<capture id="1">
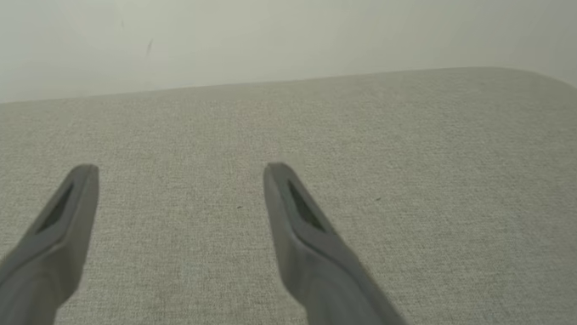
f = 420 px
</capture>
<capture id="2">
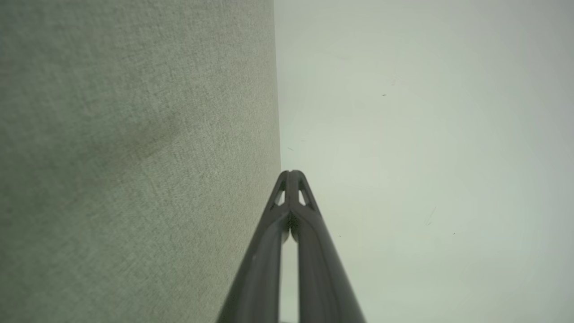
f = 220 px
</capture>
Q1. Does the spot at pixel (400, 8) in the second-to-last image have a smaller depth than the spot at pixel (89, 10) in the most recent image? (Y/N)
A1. N

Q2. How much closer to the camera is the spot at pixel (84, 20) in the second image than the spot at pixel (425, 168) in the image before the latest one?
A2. 23 centimetres

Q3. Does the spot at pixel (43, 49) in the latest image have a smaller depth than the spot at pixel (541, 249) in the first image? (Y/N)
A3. Y

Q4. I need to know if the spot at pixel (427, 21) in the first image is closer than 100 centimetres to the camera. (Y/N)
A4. Y

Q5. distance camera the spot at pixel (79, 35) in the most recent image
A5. 8 centimetres

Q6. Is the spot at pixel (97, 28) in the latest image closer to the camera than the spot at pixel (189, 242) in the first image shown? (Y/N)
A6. Y

